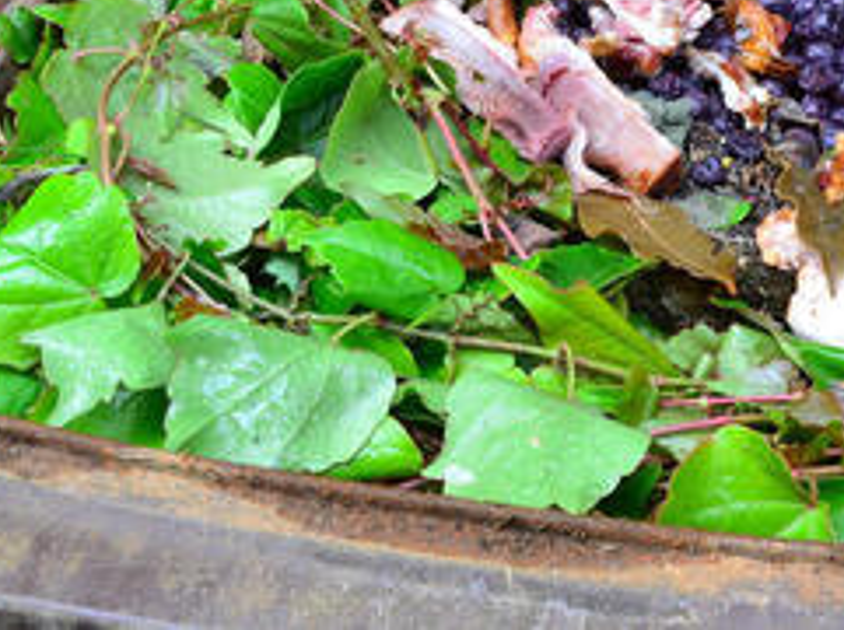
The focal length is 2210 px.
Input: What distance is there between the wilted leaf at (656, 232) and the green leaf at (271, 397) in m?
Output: 0.144
